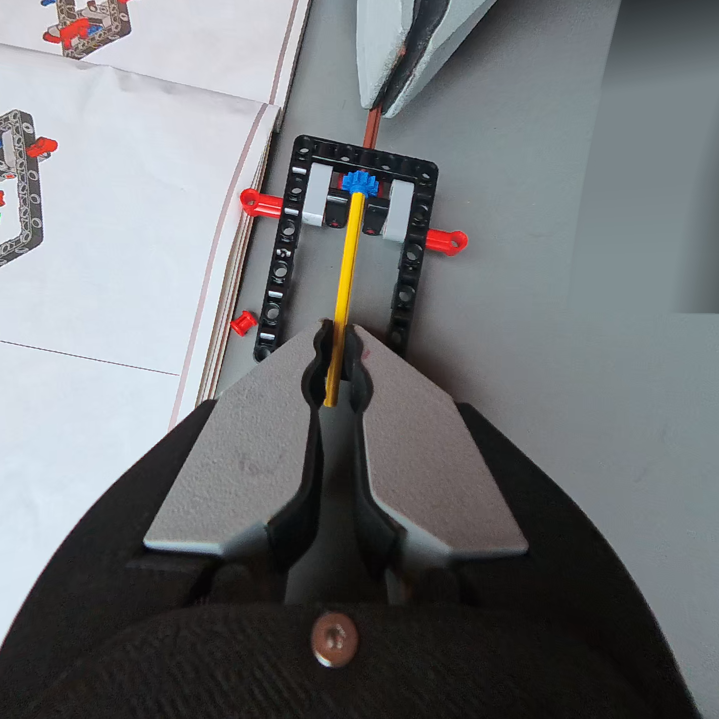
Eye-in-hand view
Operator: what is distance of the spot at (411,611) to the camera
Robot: approximately 52 millimetres
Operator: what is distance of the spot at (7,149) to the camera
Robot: approximately 150 millimetres
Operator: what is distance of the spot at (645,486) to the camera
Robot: approximately 160 millimetres
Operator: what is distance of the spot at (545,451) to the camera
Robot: approximately 158 millimetres
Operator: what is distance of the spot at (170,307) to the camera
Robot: approximately 147 millimetres
